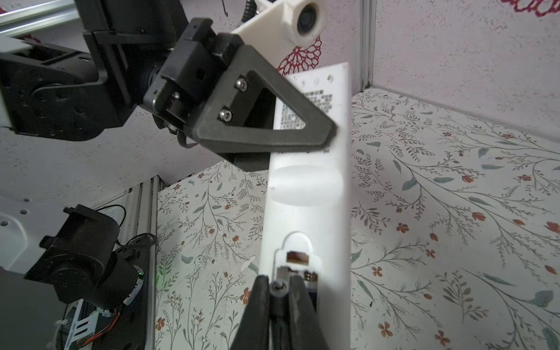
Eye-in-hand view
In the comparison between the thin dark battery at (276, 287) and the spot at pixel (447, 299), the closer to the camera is the thin dark battery at (276, 287).
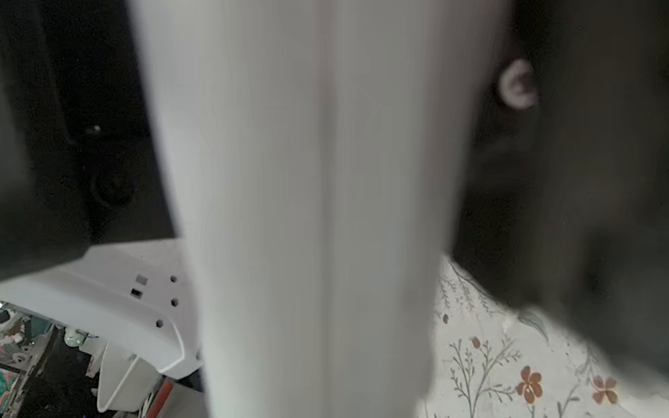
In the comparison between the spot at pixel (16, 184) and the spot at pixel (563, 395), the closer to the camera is the spot at pixel (16, 184).
